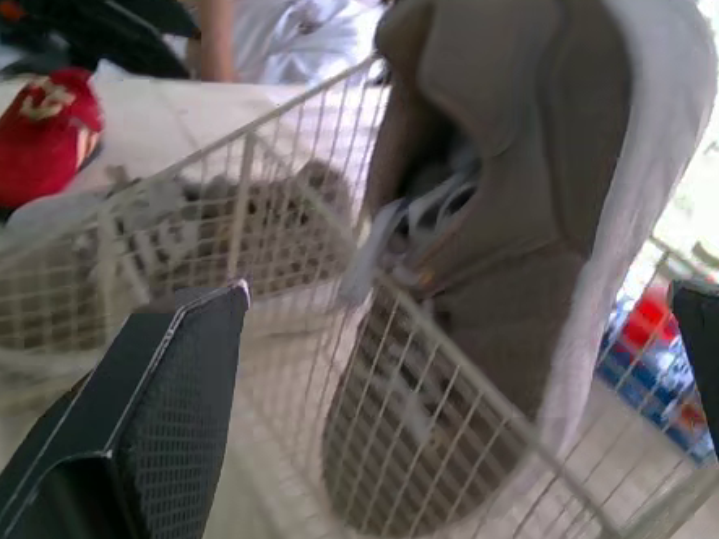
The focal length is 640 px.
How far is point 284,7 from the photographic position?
0.968 meters

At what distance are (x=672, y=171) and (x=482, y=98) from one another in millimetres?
68

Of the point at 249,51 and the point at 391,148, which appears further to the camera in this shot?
the point at 249,51

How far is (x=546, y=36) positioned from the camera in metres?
0.188

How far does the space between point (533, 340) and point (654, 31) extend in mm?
109

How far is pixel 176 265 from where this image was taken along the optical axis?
1.186ft

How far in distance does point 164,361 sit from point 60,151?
48.8cm

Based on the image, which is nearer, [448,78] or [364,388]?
[448,78]

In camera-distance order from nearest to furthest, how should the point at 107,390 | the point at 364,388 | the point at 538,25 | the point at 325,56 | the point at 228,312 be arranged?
1. the point at 107,390
2. the point at 228,312
3. the point at 538,25
4. the point at 364,388
5. the point at 325,56

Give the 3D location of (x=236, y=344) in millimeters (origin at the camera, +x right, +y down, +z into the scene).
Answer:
(-19, 12, 101)

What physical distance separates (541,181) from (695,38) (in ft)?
0.228

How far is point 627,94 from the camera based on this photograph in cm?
18.5

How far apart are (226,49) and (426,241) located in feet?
2.513

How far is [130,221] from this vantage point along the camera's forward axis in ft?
1.121

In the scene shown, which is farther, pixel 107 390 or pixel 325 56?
pixel 325 56

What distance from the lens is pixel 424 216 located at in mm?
224

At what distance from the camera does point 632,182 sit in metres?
0.193

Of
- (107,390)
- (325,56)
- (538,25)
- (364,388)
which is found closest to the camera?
(107,390)

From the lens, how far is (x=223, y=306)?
0.094m

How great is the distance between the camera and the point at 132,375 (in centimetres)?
6.9

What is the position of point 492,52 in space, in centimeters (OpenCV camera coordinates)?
(4.0, -6.5, 18.8)

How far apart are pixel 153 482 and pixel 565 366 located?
7.30 inches

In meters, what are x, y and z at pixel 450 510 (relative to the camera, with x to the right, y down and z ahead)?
(0.037, 0.098, 0.252)
